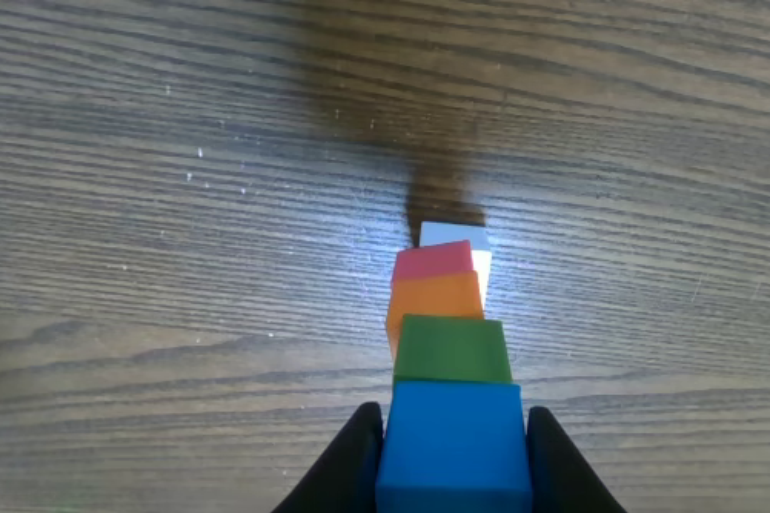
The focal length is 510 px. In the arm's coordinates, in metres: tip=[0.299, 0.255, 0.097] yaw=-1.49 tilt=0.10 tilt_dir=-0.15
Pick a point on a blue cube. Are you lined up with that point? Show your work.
Blue cube: pixel (452, 447)
Going straight down, the gripper lands at: (448, 436)
Error right in the picture ≈ 0.001 m
Error up in the picture ≈ 0.007 m, after correcting for the viewing angle (in raw pixels, the point is below the landing spot)
Picture right, in the arm's axes = (cos(yaw), sin(yaw)) = (cos(-1.49), sin(-1.49)) = (0.081, -0.997)
Picture up, in the arm's axes = (-sin(yaw), cos(yaw)) = (0.997, 0.081)
Move = error right * picture right + error up * picture up = 0.001 * (0.081, -0.997) + 0.007 * (0.997, 0.081) = (0.007, 0.000) m
Target = tip + move = (0.299, 0.255) + (0.007, 0.000) = (0.306, 0.255) m
Length of the move = sqrt(0.007^2 + 0.000^2) = 0.007 m
Lined up (within 0.02 m)? 0.007 < 0.02, so yes
